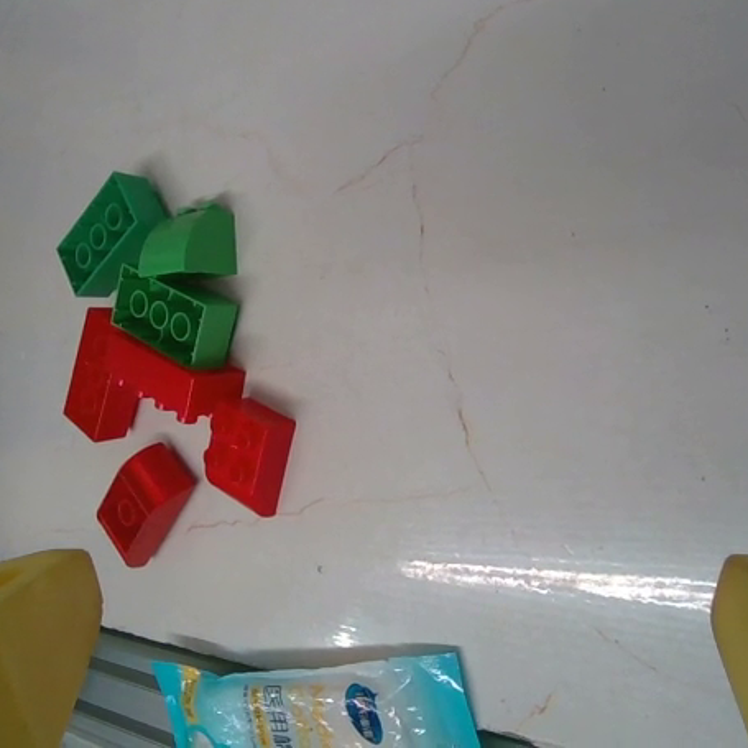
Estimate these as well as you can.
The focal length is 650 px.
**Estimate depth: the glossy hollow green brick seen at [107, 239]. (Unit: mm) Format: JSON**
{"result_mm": 320}

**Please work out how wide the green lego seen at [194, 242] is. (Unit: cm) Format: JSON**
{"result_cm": 3.9}

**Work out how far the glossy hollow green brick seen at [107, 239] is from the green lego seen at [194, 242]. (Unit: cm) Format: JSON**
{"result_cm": 6.7}

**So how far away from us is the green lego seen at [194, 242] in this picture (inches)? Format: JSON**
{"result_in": 11.2}

